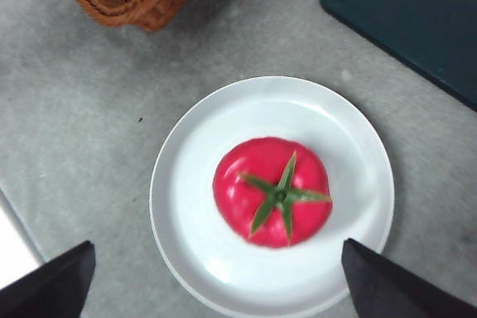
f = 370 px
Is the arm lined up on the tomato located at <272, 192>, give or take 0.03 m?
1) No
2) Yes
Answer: 1
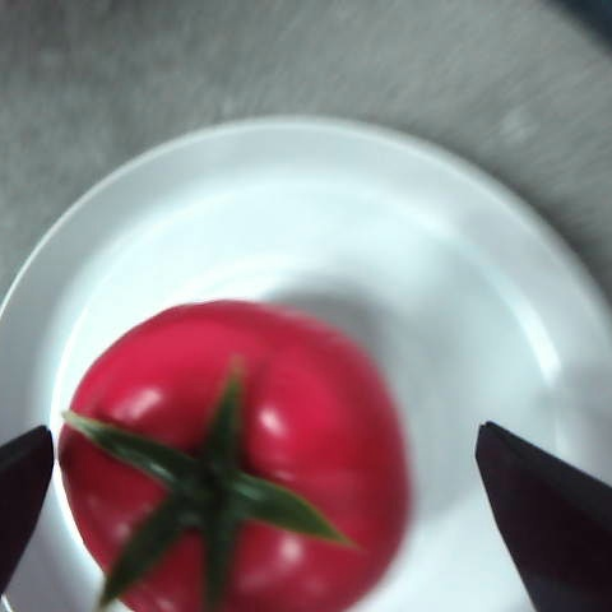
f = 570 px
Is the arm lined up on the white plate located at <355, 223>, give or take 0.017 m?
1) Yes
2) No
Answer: 2
